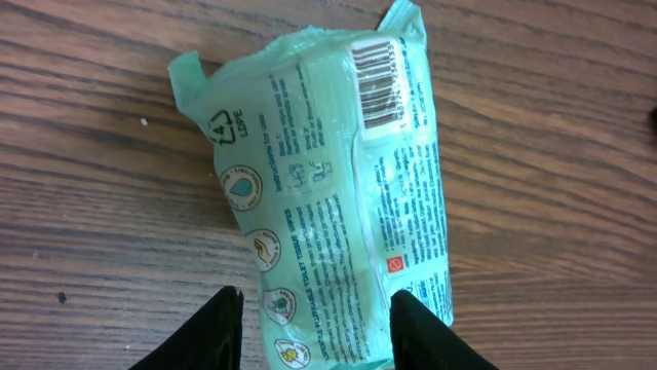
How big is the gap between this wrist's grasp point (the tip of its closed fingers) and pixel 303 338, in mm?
19

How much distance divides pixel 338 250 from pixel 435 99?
0.071 metres

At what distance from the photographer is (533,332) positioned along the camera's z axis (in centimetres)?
16.6

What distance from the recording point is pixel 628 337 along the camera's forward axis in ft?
0.595

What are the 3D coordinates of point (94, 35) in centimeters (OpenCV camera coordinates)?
(-7.1, -4.5, 10.1)

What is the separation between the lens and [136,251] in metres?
0.117

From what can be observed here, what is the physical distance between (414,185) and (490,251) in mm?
71

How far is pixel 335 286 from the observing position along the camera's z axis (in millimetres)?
103

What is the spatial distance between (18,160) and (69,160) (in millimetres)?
14

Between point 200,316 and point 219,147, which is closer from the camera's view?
point 200,316

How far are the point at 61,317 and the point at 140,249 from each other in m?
0.037

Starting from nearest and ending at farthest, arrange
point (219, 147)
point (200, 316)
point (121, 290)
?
point (200, 316) → point (219, 147) → point (121, 290)

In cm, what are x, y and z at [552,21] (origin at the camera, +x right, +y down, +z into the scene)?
(9.1, -6.5, 13.2)

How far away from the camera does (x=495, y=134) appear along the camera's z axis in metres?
0.137

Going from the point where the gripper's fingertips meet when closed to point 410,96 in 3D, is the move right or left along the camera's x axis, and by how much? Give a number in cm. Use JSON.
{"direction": "right", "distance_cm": 2.5}

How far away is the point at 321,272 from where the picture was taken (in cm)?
10.1

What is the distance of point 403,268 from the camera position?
0.109m

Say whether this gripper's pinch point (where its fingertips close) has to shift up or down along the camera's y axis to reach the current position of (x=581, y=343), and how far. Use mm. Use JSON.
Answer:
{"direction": "down", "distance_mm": 50}

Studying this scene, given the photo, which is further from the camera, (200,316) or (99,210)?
(99,210)

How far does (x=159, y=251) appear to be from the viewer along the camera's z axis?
0.390 feet

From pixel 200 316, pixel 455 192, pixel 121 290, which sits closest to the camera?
pixel 200 316

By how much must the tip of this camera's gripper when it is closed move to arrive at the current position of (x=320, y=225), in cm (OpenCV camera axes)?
(-0.1, -2.2, 0.4)

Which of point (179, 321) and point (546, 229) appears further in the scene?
point (546, 229)

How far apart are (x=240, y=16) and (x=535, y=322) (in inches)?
7.47

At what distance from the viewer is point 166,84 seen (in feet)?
0.355

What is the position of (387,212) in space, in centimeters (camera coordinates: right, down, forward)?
(1.9, 0.9, 10.4)

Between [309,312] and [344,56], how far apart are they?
0.253ft
